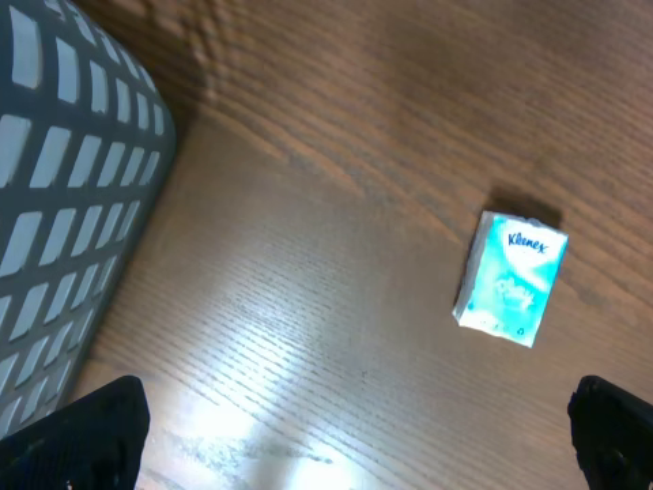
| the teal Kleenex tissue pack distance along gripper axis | 174 millimetres. |
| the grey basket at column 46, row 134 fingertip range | 143 millimetres. |
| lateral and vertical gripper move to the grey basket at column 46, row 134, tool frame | Left by 108 millimetres, up by 40 millimetres. |
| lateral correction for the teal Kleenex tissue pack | Right. |
